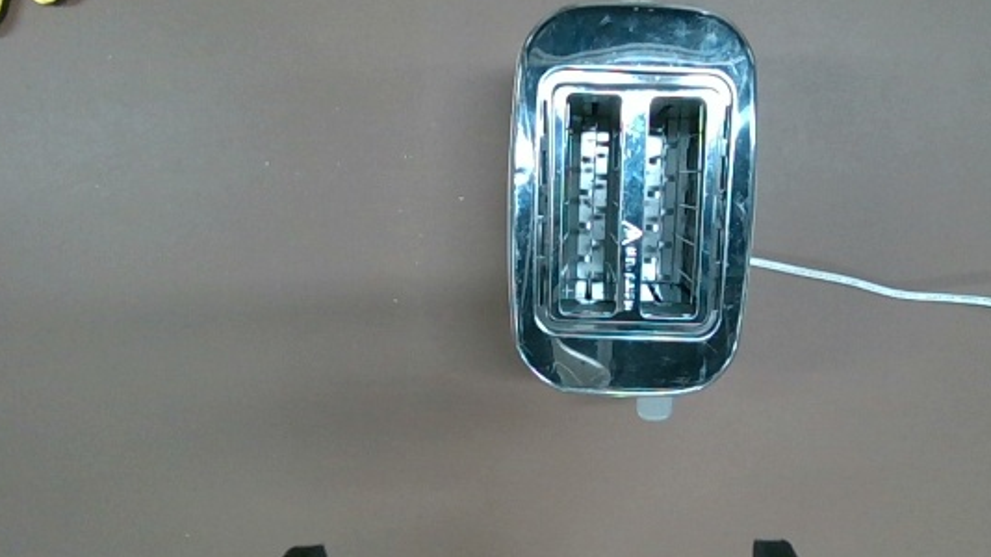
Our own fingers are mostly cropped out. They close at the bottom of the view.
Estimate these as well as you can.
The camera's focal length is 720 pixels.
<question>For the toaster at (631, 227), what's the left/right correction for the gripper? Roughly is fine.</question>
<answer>4 cm to the right.</answer>
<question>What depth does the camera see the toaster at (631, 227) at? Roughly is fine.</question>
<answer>46 cm.</answer>
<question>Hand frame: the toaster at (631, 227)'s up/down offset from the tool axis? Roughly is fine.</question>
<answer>7 cm up.</answer>
